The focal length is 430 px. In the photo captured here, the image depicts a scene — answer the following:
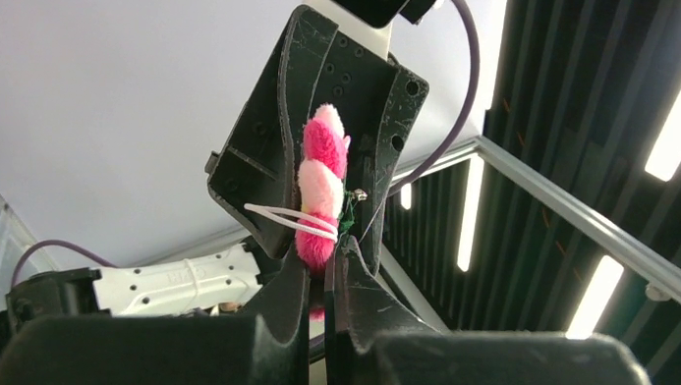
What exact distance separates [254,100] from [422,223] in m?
4.00

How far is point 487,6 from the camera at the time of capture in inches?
32.35

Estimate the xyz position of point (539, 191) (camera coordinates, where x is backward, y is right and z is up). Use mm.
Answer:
(-861, 399, 3)

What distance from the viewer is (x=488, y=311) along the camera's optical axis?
361.2 centimetres

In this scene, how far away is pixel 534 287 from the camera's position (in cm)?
298.5

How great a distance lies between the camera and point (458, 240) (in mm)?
3636

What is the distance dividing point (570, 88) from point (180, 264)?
2.31 metres

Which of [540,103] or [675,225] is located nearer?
[675,225]

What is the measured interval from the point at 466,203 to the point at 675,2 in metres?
1.78

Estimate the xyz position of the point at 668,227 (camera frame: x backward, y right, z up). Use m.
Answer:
(-2.086, 1.585, -0.168)

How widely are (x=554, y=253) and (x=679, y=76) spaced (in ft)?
4.13

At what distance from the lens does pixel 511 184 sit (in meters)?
2.85

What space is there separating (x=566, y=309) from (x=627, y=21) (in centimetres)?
178.0

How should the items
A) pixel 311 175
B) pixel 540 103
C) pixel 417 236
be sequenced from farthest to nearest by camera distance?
1. pixel 417 236
2. pixel 540 103
3. pixel 311 175

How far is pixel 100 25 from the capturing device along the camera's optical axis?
556 millimetres

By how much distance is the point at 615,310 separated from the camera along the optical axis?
2.37m

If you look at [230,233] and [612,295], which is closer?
[230,233]

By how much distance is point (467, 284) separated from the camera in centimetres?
374.2

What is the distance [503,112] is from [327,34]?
8.950ft

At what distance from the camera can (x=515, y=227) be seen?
9.720 ft

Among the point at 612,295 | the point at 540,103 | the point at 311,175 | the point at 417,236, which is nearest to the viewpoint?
the point at 311,175

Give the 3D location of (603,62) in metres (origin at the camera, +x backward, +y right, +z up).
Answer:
(-2.034, 1.249, 0.619)

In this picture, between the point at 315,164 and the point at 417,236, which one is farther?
the point at 417,236
